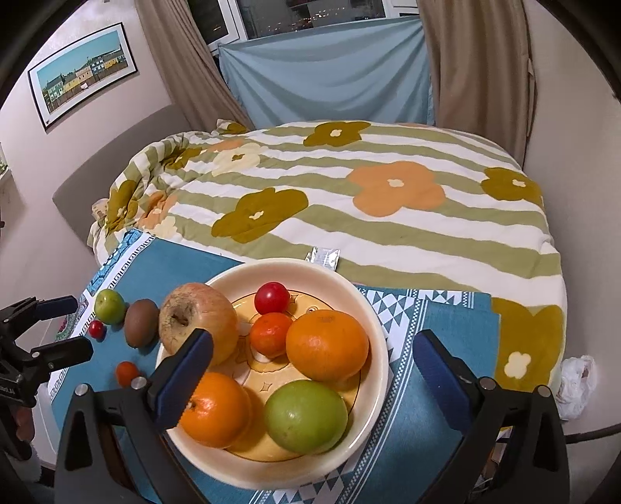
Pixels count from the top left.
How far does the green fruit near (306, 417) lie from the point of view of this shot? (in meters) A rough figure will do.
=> 0.12 m
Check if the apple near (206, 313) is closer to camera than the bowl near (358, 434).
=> no
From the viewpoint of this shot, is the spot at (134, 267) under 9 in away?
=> no
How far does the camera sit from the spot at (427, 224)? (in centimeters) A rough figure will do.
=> 51 cm
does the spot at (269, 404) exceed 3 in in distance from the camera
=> yes
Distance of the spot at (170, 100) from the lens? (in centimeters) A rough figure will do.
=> 123 cm
